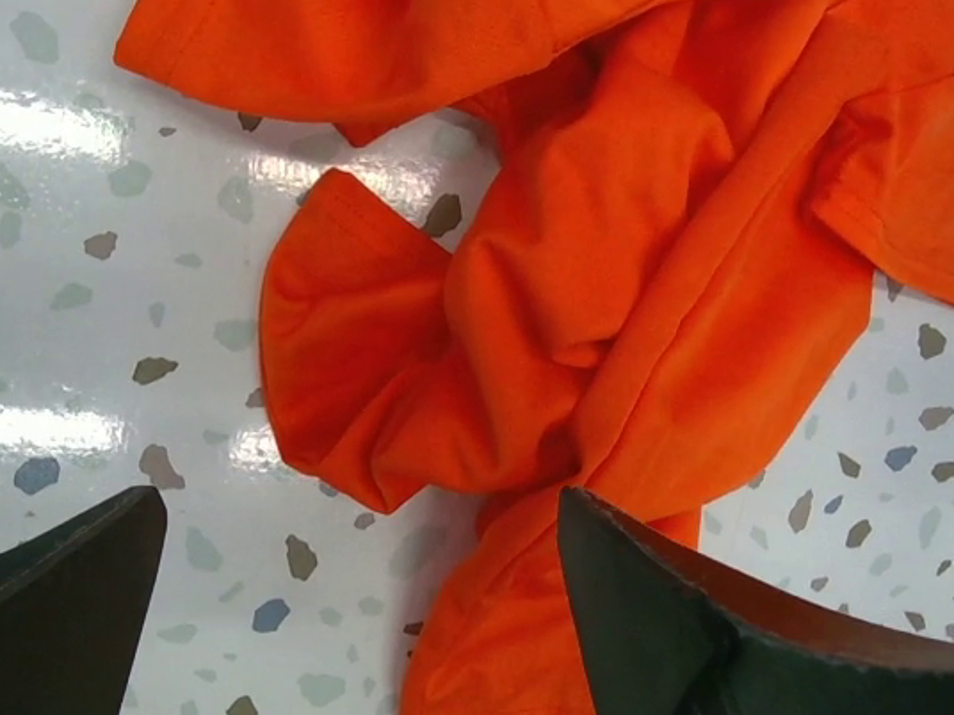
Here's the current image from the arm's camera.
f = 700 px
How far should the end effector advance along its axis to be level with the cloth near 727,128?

13.5 centimeters

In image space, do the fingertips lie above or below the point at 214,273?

Below

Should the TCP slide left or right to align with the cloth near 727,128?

Right

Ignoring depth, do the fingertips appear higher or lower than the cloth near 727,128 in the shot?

Lower

